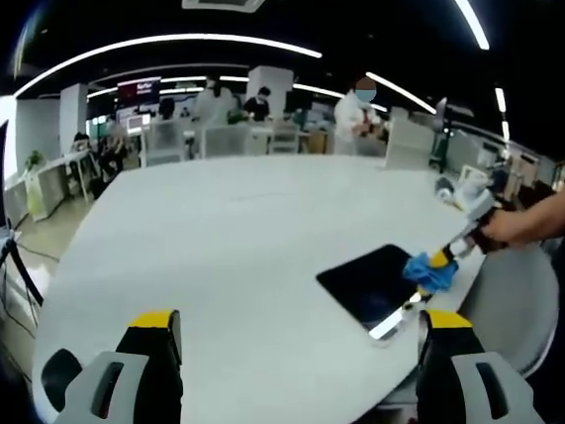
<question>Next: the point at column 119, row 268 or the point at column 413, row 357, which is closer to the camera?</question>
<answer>The point at column 413, row 357.</answer>
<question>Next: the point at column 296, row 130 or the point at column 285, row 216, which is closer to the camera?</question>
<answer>The point at column 285, row 216.</answer>
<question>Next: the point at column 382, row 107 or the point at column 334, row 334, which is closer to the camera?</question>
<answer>The point at column 334, row 334.</answer>
